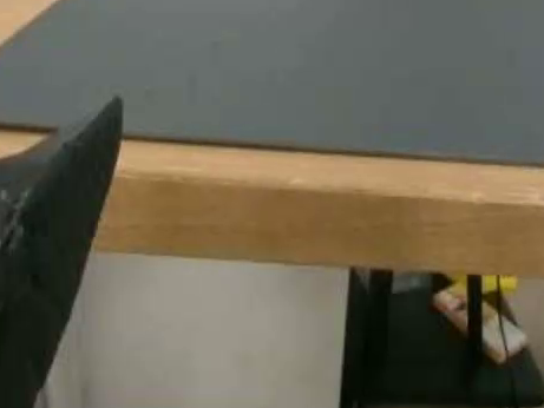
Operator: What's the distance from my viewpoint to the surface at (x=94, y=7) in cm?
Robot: About 34.5 cm.
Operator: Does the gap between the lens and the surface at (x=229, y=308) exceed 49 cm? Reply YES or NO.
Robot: YES.
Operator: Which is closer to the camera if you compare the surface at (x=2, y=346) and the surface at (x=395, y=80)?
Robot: The surface at (x=2, y=346).
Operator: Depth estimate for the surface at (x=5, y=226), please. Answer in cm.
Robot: About 8.9 cm.
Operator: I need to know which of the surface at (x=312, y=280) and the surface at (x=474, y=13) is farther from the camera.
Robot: The surface at (x=312, y=280).
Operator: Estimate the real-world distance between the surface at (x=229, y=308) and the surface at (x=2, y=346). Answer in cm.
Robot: About 95.5 cm.
